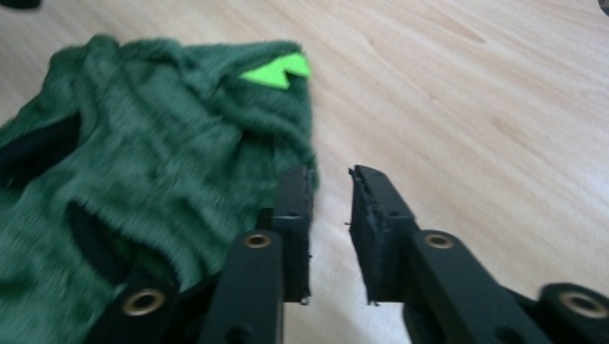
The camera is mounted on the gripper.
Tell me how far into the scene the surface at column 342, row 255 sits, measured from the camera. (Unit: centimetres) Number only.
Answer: 14.1
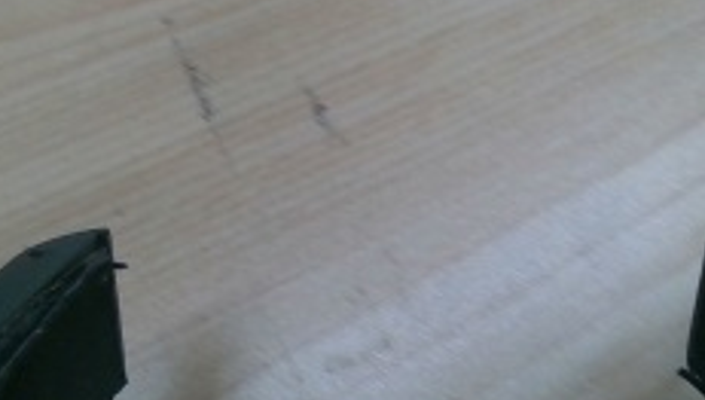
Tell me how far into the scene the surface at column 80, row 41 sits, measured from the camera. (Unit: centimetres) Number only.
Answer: 14.4
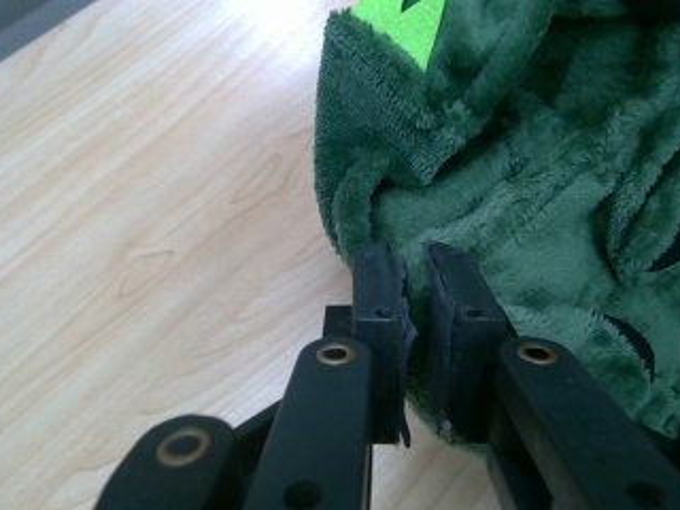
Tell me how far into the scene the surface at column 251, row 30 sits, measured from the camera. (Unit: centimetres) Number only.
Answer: 28.6
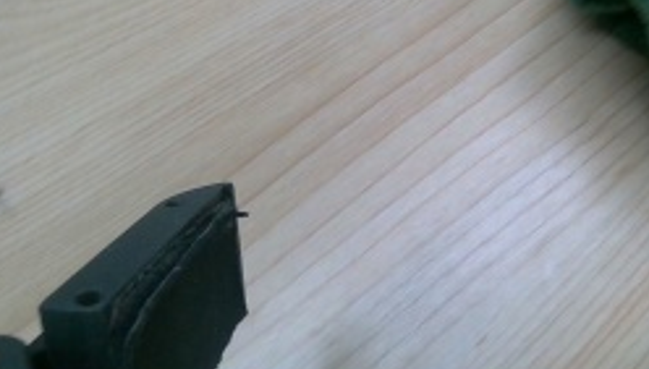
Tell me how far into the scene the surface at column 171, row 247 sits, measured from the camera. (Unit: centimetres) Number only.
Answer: 7.9
